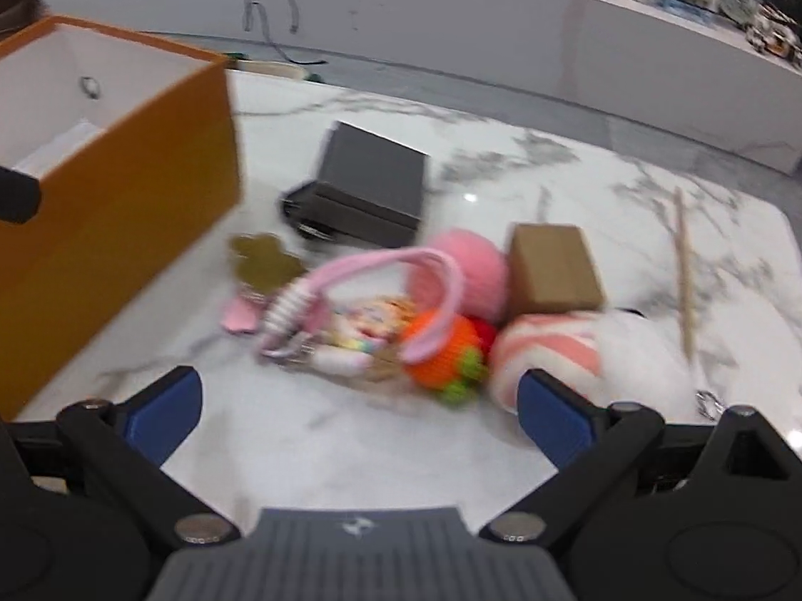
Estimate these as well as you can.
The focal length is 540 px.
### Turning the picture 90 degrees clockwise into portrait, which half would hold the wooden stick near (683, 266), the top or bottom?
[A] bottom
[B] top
A

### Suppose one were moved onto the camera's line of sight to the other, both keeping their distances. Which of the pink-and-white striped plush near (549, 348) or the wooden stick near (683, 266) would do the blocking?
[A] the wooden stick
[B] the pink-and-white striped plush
B

